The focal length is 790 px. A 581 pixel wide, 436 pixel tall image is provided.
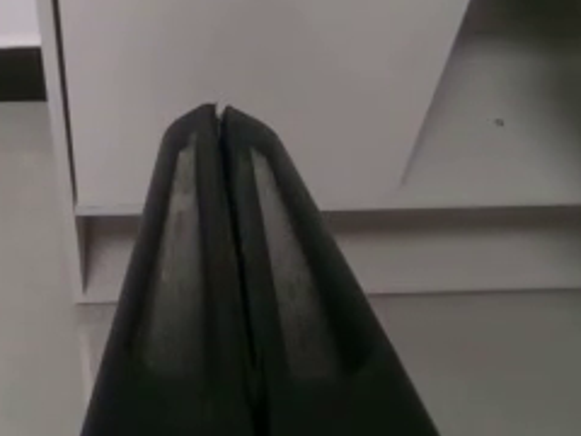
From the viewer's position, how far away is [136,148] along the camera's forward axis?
49.1 cm

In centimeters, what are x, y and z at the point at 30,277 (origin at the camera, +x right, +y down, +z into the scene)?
(-21.1, 4.8, 62.2)

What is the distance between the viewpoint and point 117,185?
0.514 m

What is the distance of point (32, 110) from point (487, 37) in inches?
15.89

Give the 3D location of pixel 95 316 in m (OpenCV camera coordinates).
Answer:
(-0.155, 0.077, 0.617)

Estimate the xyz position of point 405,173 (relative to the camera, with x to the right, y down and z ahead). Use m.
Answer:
(0.074, -0.031, 0.545)

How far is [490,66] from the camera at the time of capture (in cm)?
64.4

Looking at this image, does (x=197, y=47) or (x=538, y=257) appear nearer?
(x=197, y=47)

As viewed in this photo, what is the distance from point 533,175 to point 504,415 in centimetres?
18.0

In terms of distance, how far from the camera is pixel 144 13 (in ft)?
1.348

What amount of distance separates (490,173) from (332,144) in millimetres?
132

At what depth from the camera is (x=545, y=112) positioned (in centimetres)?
62.3

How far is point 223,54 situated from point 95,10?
8.0 cm

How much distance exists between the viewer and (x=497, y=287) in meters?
0.691

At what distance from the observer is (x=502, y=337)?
2.195 feet

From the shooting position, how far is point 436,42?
45.2cm

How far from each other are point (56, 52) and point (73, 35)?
0.015m

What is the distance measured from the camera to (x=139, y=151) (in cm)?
49.3

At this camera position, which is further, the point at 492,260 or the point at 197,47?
the point at 492,260

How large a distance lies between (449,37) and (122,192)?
22.6 centimetres
